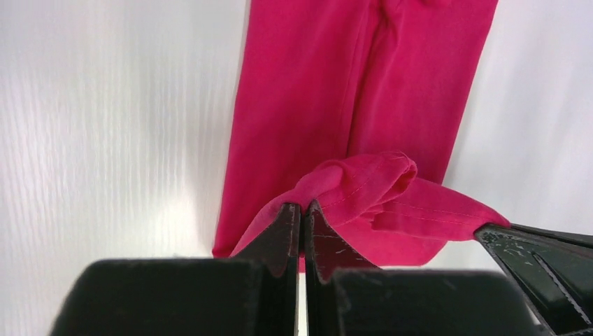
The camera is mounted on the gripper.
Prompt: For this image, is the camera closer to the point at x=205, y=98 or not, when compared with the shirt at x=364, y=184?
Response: no

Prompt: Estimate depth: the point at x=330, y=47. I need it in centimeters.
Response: The depth is 21.9 cm.

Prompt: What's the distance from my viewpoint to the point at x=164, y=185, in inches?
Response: About 8.2 in.

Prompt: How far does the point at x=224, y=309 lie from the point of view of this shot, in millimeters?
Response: About 30 mm.

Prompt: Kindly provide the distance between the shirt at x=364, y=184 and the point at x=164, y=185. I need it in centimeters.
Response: It's about 13.6 cm.

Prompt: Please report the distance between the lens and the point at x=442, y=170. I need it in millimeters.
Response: Looks like 290 mm.

